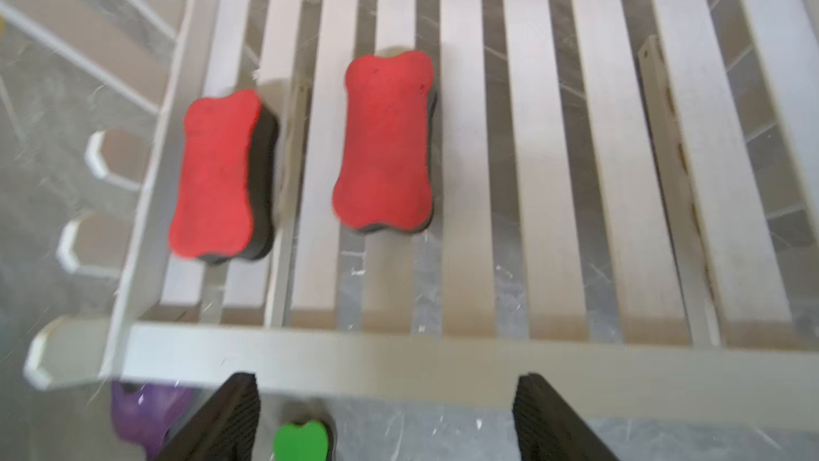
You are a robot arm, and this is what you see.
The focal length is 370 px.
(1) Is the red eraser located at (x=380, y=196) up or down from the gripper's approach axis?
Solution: Move up.
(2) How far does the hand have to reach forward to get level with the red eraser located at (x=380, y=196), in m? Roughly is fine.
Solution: Close to 0.06m.
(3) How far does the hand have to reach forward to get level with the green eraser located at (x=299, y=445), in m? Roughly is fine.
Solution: Close to 0.08m.
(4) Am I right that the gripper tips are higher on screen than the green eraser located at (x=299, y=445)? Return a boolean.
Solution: True.
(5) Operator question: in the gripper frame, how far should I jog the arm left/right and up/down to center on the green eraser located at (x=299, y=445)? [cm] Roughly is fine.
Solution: It's 5cm left and 17cm down.
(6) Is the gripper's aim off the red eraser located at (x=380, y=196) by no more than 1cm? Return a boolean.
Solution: false
